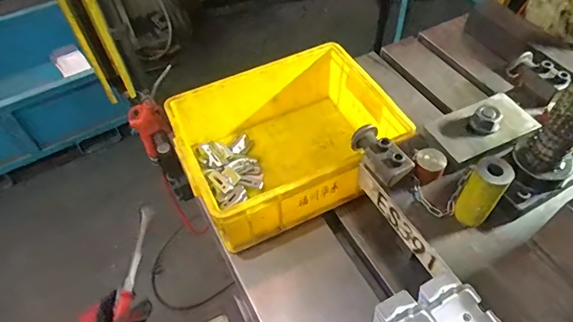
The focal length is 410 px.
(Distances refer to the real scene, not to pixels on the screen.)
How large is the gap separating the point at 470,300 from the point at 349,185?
0.285 m

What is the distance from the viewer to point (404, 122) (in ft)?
2.314

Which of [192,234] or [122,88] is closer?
[122,88]

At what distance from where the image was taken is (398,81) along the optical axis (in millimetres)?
865

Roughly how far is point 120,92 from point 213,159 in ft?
0.753

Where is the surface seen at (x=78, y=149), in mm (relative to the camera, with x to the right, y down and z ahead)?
(-1081, -59, 2123)

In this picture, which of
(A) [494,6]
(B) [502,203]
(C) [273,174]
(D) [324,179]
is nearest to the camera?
(B) [502,203]

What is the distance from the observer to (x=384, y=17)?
7.388ft

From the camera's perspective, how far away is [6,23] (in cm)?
193.6

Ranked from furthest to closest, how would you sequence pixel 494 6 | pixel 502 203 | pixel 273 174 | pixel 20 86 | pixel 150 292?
pixel 20 86 → pixel 150 292 → pixel 494 6 → pixel 273 174 → pixel 502 203

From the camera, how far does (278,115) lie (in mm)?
818

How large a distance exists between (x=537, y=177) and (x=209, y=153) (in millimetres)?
517

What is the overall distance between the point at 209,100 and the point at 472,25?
26.27 inches

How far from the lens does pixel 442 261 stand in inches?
19.78

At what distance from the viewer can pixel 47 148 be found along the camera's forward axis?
6.655 feet

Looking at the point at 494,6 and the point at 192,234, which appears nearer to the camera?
the point at 494,6

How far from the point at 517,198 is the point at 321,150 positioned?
1.151 ft

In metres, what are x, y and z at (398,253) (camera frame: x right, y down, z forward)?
(0.176, 0.145, 0.637)

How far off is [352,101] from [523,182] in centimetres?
32.0

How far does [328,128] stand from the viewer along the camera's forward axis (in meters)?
0.789

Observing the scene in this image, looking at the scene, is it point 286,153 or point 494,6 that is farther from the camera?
point 494,6

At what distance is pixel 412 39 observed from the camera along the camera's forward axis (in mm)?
958

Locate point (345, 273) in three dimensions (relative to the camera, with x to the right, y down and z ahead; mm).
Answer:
(92, 175, 630)
